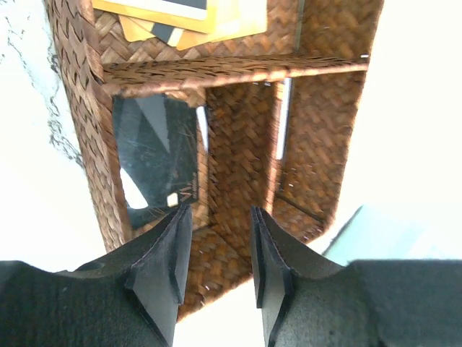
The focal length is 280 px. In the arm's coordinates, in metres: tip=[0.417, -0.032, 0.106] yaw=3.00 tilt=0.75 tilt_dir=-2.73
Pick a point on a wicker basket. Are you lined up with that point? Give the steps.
Wicker basket: pixel (345, 28)
Where the gripper would land if it went straight down: (149, 157)
Offset right in the picture: about 0.148 m
Offset up in the picture: about 0.084 m
Picture right, in the arm's axes = (cos(yaw), sin(yaw)) = (cos(3.00), sin(3.00)) = (-0.990, 0.141)
Picture up, in the arm's axes = (-sin(yaw), cos(yaw)) = (-0.141, -0.990)
Move = offset right * picture right + offset up * picture up = 0.148 * (-0.990, 0.141) + 0.084 * (-0.141, -0.990) = (-0.158, -0.062) m
Target = tip + move = (0.417, -0.032) + (-0.158, -0.062) = (0.259, -0.094) m
Length of the move = sqrt((-0.158)^2 + (-0.062)^2) = 0.170 m
Lined up (within 0.02 m)? 0.170 >= 0.02, so no
